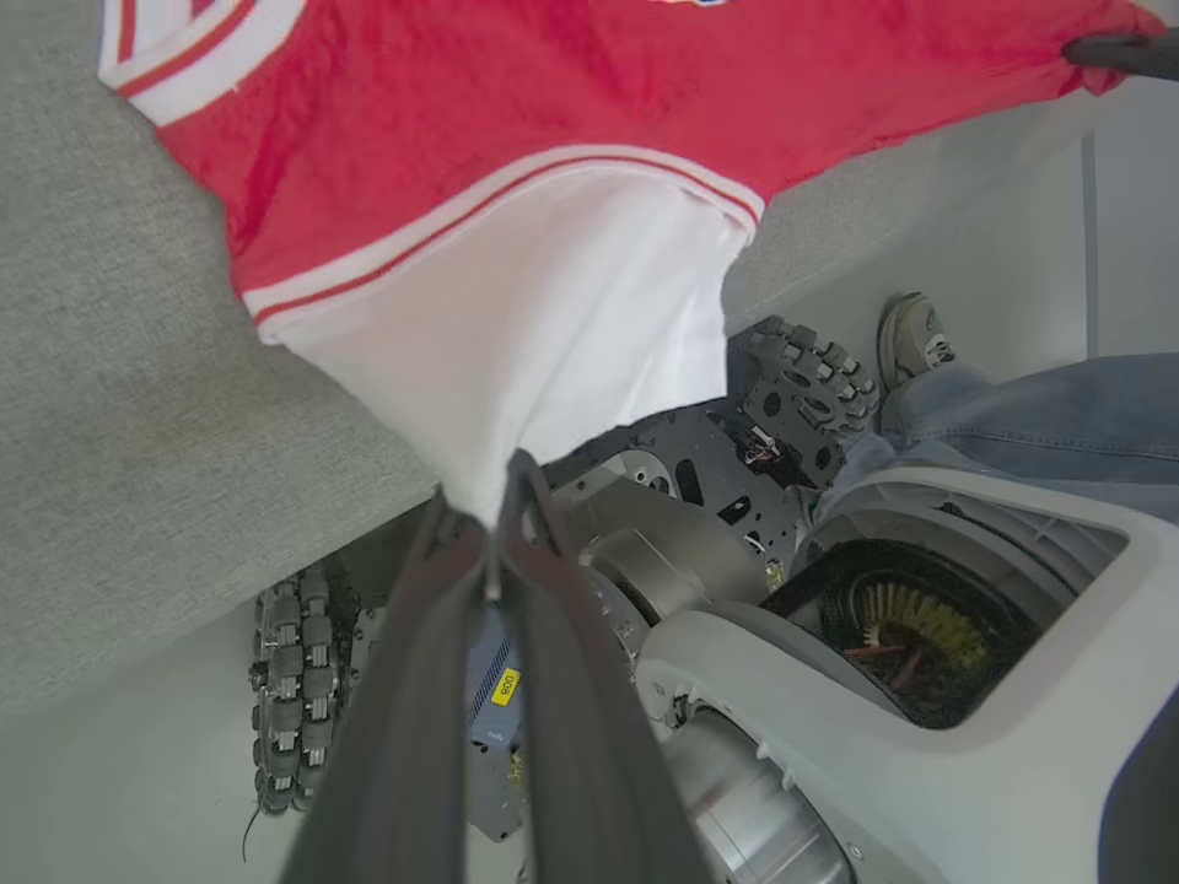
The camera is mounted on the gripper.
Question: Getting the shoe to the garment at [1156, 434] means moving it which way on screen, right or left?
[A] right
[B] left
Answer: A

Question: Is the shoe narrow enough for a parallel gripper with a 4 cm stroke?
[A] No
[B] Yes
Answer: A

